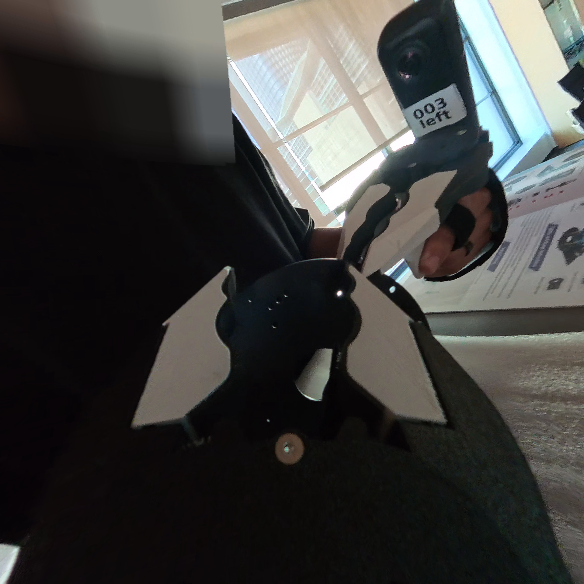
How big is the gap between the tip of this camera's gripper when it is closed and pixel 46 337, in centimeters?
17.5

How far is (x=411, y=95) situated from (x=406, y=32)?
0.04 metres

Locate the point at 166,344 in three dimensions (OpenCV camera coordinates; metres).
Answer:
(-0.042, 0.018, 0.082)

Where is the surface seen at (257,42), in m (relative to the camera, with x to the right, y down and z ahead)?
(-0.283, -2.061, 2.026)

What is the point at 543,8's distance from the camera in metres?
2.92

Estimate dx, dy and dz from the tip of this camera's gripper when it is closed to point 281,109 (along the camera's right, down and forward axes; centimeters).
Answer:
(-9.1, -157.5, 198.9)

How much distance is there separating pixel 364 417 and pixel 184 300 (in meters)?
0.21

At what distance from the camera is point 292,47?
7.076 feet

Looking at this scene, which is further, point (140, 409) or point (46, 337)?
point (46, 337)

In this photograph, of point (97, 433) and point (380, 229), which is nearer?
point (97, 433)

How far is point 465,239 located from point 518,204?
302mm

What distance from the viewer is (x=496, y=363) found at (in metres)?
0.18

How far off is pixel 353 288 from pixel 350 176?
8.723 ft

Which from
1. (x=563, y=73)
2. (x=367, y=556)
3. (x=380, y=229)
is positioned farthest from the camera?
(x=563, y=73)

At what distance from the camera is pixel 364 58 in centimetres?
245.7

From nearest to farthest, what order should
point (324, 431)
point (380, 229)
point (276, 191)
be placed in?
1. point (324, 431)
2. point (380, 229)
3. point (276, 191)

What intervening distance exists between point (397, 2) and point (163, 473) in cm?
409.6

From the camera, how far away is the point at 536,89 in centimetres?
317.8

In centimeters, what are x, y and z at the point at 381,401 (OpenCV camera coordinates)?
(2.4, 2.9, 6.5)

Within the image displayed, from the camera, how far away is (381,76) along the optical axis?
2.59 m

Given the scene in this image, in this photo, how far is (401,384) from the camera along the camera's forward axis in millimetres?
69

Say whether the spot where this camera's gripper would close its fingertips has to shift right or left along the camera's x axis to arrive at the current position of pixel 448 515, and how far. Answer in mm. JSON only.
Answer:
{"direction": "right", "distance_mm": 28}

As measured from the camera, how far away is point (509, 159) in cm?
336.9

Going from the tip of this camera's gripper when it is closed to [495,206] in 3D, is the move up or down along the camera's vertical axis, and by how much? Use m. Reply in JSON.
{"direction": "up", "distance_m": 0.056}

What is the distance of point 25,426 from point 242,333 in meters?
0.15

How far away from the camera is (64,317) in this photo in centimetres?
17.5

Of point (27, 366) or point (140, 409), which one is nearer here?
point (140, 409)
